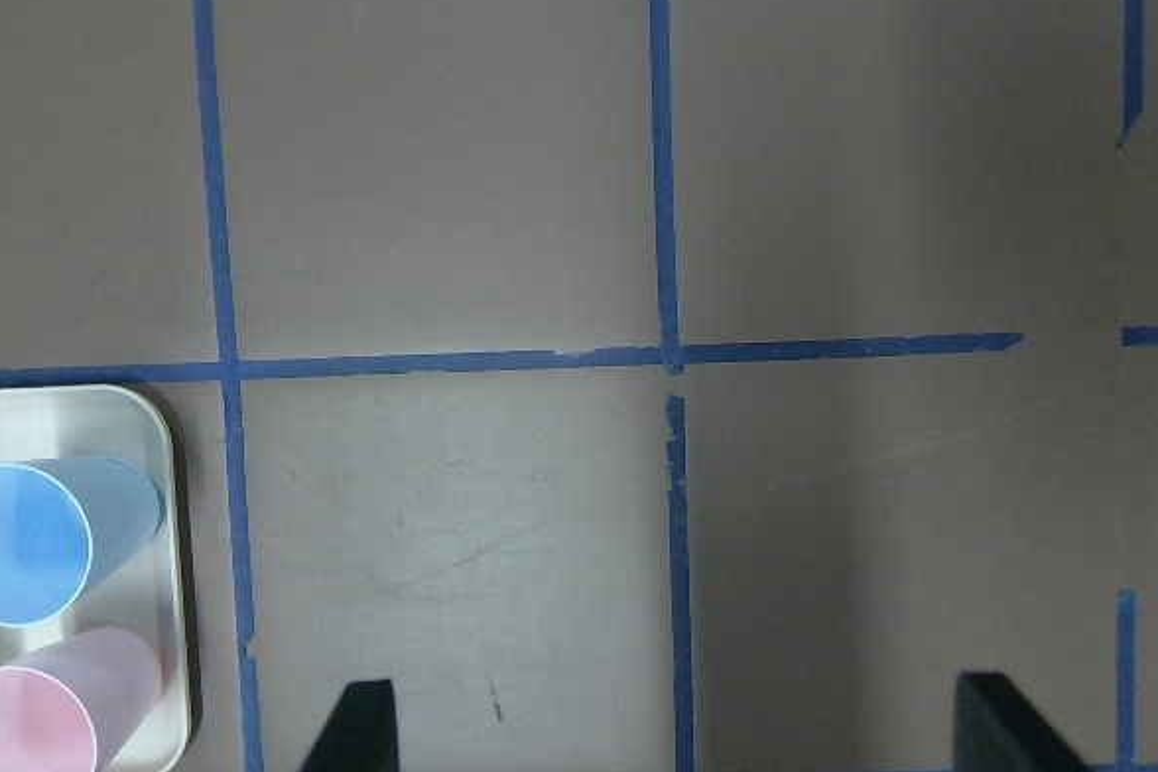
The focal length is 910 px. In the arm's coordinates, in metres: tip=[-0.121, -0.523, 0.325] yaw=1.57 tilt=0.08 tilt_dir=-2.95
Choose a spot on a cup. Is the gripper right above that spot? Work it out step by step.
Cup: pixel (50, 717)
Where the gripper would land: (639, 454)
Offset right in the picture ≈ -0.303 m
Offset up in the picture ≈ -0.122 m
Picture right, in the arm's axes = (cos(yaw), sin(yaw)) = (cos(1.57), sin(1.57)) = (0.001, 1.000)
Picture up, in the arm's axes = (-sin(yaw), cos(yaw)) = (-1.000, 0.001)
Move = offset right × picture right + offset up × picture up = -0.303 × (0.001, 1.000) + (-0.122) × (-1.000, 0.001) = (0.122, -0.303) m
Goal = tip + move = (-0.121, -0.523) + (0.122, -0.303) = (0.001, -0.826) m
Length of the move = √(0.122² + (-0.303)²) = 0.327 m
Lined up (within 0.02 m)? 0.327 ≥ 0.02, so no
